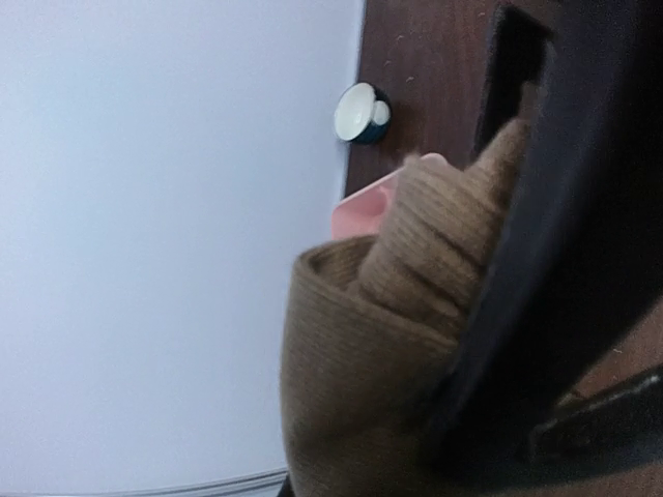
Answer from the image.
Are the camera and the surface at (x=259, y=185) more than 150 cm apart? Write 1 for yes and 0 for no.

0

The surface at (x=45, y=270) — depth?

41.2 cm.

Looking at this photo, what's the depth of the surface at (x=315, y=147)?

67.9 cm.

